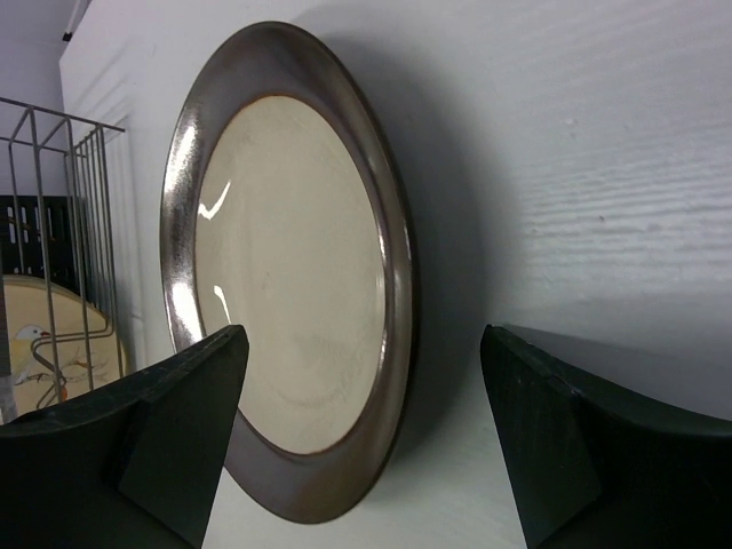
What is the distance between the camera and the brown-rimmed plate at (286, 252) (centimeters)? 21.2
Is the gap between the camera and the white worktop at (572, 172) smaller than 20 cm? yes
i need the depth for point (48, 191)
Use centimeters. 59.4
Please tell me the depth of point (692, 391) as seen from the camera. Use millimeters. 108
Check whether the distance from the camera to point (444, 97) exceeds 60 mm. yes
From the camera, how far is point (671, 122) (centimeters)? 10.7
